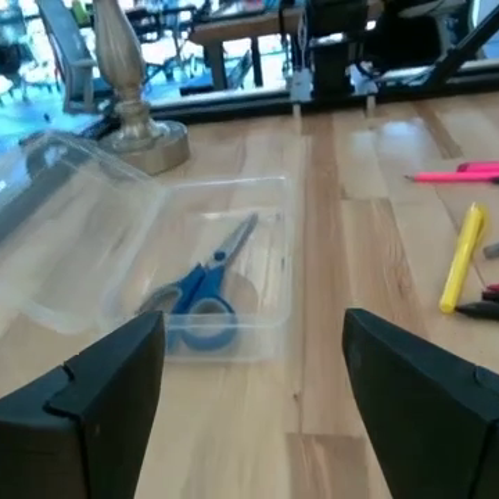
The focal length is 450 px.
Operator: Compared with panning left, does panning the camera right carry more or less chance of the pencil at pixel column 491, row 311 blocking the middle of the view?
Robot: More
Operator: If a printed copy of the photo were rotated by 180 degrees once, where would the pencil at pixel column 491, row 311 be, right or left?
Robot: Left
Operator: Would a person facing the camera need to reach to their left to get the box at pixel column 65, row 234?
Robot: No
